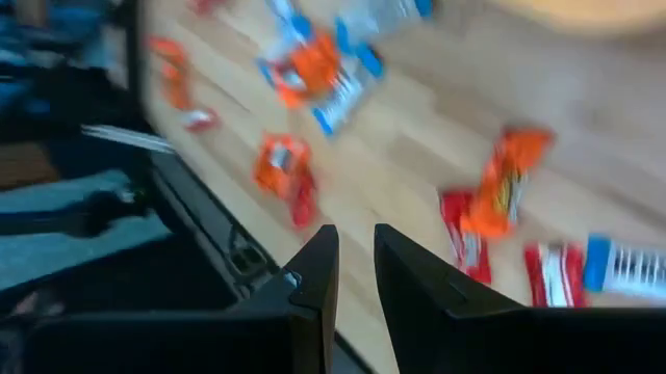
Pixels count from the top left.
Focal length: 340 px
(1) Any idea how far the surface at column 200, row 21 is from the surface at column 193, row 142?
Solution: ~6.8 in.
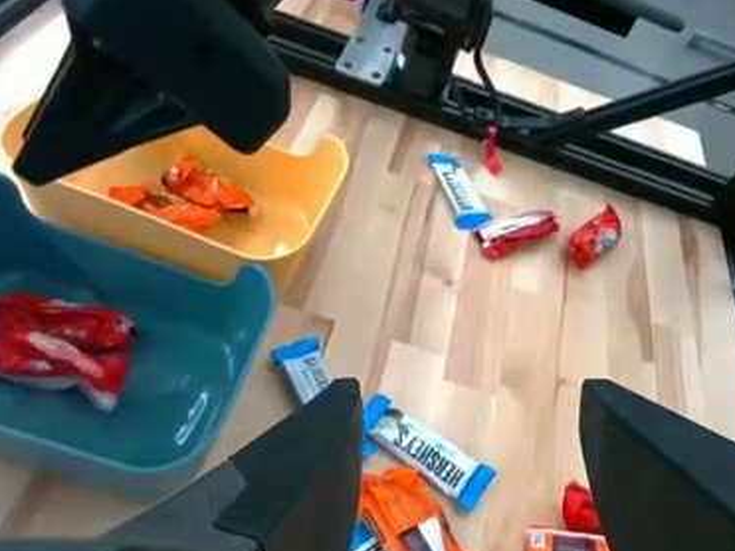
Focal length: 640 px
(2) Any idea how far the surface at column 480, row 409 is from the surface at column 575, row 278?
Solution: ~7.1 in.
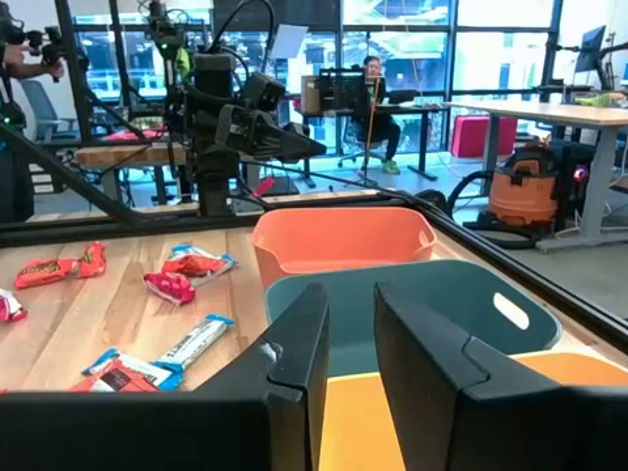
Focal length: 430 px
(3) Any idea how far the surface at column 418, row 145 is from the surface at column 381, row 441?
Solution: ~180.6 in.
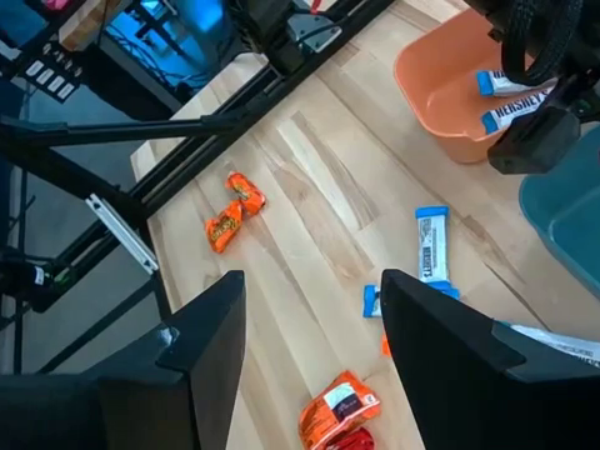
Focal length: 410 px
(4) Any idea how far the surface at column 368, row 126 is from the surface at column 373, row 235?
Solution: ~6.2 in.
